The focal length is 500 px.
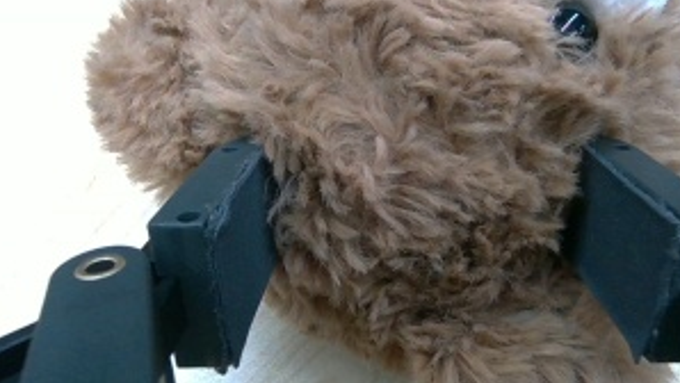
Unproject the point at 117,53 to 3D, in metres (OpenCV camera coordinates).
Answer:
(-0.055, -0.034, 0.128)

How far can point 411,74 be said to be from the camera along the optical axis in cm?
9.1

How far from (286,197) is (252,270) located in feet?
0.053

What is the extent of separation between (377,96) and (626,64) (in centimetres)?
5.0

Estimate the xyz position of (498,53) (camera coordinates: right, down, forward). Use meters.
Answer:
(0.029, -0.025, 0.088)

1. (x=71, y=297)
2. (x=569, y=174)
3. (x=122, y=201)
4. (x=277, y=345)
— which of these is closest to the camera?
(x=71, y=297)

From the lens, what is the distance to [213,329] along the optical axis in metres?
0.081

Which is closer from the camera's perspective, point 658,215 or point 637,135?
point 658,215

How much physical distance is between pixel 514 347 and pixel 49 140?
0.671ft

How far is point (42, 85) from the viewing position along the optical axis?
0.238m

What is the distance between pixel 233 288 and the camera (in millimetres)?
84

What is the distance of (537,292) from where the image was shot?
0.098 meters

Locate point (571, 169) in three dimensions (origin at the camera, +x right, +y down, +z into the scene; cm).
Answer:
(4.4, -0.4, 9.1)

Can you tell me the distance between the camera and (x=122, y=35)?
0.128m

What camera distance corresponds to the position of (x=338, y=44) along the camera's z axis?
9.7cm

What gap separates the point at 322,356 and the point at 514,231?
0.087m

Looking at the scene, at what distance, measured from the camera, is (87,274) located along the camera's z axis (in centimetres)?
7.4

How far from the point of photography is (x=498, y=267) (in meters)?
0.094

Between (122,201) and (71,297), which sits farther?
(122,201)

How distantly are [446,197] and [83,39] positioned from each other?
0.233 meters

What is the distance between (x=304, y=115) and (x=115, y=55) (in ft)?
0.199

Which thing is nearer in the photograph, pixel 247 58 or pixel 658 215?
pixel 658 215

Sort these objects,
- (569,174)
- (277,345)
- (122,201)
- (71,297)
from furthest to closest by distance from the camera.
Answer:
(122,201) > (277,345) > (569,174) > (71,297)
